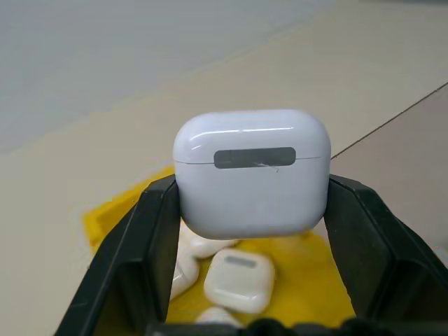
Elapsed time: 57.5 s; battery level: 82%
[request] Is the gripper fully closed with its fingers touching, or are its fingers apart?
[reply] The gripper's fingers are apart, with an object held between them.
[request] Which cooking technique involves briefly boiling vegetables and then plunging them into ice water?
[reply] Blanching
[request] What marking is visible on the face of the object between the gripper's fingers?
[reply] A grey rounded rectangular strip
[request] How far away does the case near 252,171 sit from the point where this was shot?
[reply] 0.084 meters
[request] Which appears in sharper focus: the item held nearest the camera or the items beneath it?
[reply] The held item
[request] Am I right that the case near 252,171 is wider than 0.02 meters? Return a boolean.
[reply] true
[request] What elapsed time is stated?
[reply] 57.5 s
